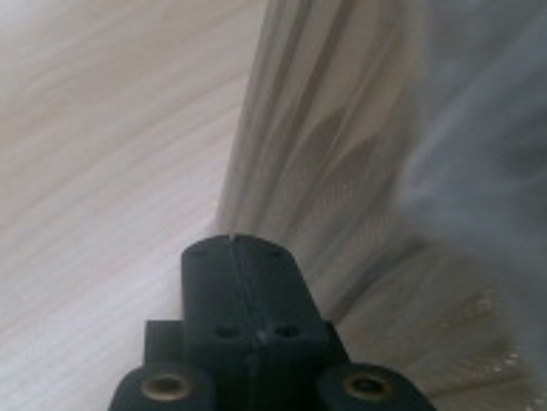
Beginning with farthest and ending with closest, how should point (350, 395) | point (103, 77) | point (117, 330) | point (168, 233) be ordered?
point (103, 77) > point (168, 233) > point (117, 330) > point (350, 395)

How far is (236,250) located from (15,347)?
6.27 inches

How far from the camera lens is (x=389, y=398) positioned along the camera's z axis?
0.07 meters

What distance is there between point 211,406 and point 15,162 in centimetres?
23.6

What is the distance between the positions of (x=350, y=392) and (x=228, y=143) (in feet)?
0.79

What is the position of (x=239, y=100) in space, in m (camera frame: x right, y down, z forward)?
(-0.018, -0.053, 0.318)

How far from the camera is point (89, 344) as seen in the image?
244mm

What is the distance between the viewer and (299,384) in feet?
0.27

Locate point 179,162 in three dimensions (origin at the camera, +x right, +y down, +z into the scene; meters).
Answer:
(-0.045, -0.020, 0.293)

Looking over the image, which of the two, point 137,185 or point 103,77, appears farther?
point 103,77

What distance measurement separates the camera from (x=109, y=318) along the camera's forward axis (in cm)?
25.1

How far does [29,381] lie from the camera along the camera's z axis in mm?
231

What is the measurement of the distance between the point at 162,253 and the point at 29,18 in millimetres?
145

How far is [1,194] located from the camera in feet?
0.86

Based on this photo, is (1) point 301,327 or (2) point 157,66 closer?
(1) point 301,327

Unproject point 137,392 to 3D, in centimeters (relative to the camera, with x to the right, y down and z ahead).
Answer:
(-1.6, 2.2, 6.8)

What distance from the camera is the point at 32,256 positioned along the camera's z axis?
0.832 feet

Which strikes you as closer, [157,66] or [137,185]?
[137,185]

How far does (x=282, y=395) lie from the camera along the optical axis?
80mm

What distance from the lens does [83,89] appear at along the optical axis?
0.30 metres

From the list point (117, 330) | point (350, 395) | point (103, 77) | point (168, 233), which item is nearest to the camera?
point (350, 395)

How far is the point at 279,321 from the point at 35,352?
7.27 inches

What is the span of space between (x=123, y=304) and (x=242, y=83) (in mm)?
134
